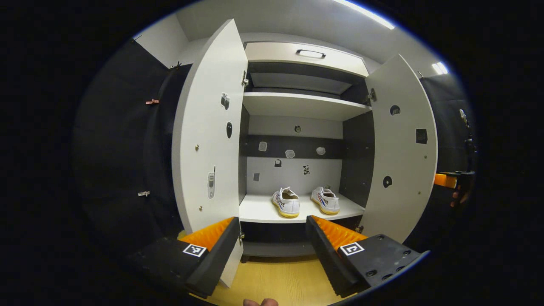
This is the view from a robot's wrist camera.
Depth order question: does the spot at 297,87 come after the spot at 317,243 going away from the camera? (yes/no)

Yes.

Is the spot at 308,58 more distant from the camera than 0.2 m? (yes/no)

Yes.

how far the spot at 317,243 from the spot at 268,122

0.621 m.

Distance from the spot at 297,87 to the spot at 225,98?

0.506 m.

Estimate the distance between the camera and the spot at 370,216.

0.339 m.

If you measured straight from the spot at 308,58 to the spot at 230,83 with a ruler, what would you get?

0.346 m.

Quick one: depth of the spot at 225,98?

0.250 m.

